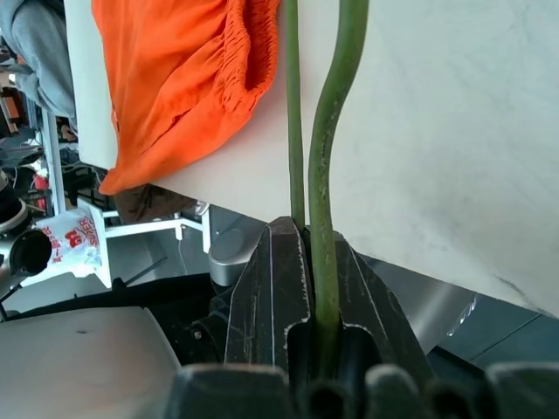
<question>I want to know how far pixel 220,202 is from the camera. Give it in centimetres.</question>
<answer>23.3 cm</answer>
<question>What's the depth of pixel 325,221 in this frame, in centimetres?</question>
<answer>7.0 cm</answer>
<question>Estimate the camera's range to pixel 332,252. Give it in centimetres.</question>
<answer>6.7 cm</answer>
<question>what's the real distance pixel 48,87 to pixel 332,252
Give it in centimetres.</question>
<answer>126.2 cm</answer>
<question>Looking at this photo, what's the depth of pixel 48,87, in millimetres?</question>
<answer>1043 mm</answer>
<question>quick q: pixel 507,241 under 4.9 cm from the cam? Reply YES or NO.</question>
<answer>NO</answer>
